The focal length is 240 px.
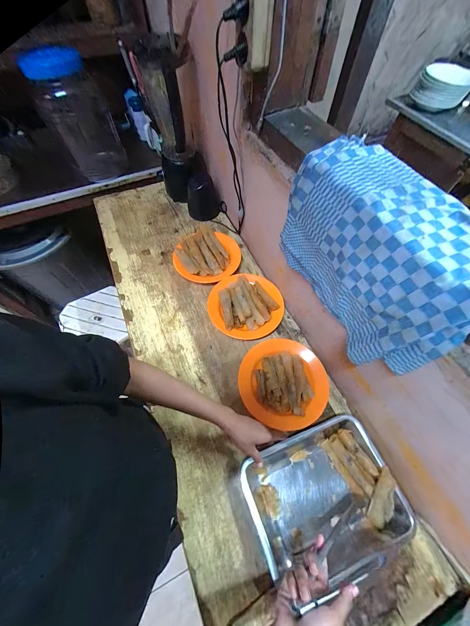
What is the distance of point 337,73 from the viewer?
1112 millimetres

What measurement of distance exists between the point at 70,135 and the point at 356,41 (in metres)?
1.238

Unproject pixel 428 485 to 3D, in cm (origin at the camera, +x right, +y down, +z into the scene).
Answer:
(34.8, 30.9, 42.2)

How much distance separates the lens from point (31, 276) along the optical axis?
3.599 ft

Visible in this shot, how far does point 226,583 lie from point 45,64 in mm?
1302

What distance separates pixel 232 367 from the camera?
23.80 inches

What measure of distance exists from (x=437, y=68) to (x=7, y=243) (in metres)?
1.997

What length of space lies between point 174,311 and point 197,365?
0.178 m

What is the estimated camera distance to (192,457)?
51.7 centimetres

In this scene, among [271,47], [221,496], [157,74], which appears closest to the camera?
[271,47]

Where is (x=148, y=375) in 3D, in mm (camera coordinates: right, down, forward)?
(-151, 109, 410)

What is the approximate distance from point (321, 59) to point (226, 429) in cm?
73.9

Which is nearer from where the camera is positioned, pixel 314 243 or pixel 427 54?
pixel 314 243

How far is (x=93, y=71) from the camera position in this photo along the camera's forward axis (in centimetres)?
93.3

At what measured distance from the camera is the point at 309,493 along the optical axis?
1.604ft

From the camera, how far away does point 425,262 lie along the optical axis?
29.4cm

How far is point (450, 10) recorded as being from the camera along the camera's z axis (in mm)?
1499

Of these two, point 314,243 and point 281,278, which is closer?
point 314,243

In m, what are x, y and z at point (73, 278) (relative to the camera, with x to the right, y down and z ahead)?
(-0.831, -0.175, 1.210)

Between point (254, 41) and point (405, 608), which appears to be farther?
point (405, 608)

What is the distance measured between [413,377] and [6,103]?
1420mm

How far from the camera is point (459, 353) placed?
0.285 meters

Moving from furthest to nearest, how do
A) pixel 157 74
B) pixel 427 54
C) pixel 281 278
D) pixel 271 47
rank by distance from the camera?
pixel 427 54
pixel 157 74
pixel 281 278
pixel 271 47
